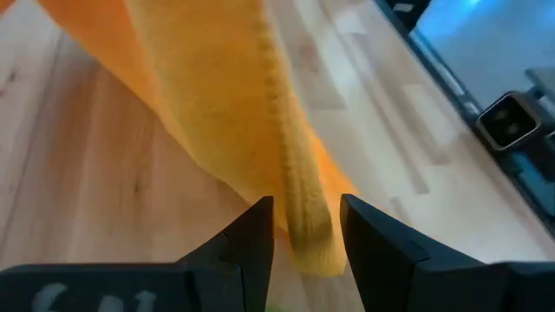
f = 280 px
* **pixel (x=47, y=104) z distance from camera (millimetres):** 217
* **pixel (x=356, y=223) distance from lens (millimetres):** 87
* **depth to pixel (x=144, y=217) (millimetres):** 183
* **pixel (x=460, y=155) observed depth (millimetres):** 284
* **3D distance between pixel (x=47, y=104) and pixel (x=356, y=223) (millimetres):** 252
